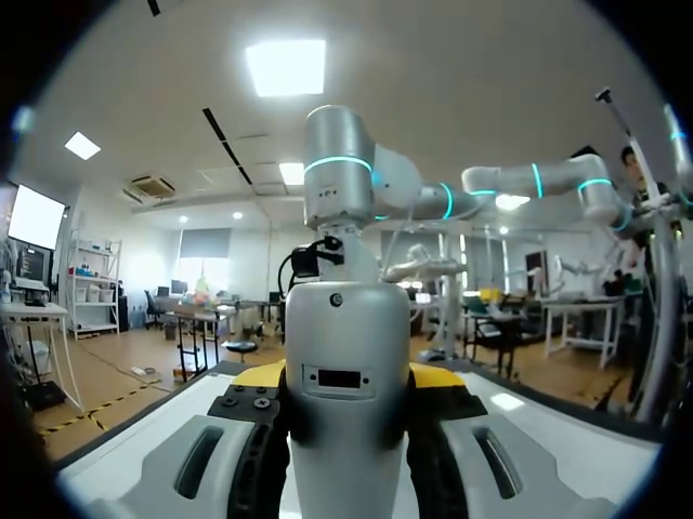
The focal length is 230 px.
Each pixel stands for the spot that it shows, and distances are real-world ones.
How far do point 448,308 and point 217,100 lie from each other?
2.98m

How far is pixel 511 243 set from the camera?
14.042ft

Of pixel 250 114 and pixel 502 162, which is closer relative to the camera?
pixel 250 114

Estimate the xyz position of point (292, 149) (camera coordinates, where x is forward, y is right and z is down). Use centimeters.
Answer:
(247.3, -71.9, -143.9)

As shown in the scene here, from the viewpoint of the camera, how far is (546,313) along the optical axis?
3.10 meters

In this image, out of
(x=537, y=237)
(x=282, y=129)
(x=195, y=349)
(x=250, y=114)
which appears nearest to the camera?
(x=195, y=349)

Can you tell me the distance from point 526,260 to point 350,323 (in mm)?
5675

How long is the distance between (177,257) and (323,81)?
5.04m

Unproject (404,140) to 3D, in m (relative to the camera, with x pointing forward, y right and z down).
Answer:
(2.301, 0.604, -1.469)

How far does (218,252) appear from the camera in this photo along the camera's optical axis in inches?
174.25

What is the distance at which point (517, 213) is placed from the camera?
382.0 cm

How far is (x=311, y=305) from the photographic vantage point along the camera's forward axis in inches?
3.01

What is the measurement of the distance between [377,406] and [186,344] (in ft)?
12.97

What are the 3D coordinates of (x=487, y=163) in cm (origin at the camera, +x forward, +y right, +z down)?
(250.1, 185.3, -141.8)

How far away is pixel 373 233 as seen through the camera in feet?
16.20

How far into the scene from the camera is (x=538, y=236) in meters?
3.99

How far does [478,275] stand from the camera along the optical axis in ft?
14.64

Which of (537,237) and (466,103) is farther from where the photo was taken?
(537,237)

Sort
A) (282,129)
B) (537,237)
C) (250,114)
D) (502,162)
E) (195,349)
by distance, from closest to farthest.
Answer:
(195,349) < (250,114) < (282,129) < (502,162) < (537,237)

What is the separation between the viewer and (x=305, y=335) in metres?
0.08

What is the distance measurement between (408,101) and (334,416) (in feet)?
7.64

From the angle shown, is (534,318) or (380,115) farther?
(534,318)

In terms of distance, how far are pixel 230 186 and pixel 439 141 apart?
10.343 ft
